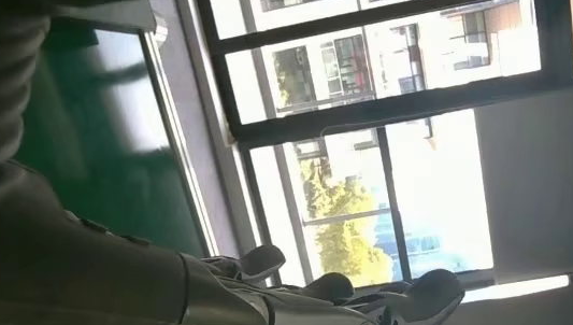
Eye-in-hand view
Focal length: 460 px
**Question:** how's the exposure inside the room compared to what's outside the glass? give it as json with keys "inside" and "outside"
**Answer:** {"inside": "dark", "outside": "overexposed"}

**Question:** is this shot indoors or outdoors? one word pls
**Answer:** indoors

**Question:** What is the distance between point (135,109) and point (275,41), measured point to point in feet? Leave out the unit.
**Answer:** 4.1

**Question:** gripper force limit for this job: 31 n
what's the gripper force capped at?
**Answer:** 31 n

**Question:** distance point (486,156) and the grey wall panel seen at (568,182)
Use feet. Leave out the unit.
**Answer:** 1.1

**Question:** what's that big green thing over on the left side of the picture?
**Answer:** it's a flat, shiny green board with a pale metal-looking edge.

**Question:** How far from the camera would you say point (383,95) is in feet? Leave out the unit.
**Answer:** 6.0

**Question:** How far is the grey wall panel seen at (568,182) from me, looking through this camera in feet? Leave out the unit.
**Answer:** 5.5

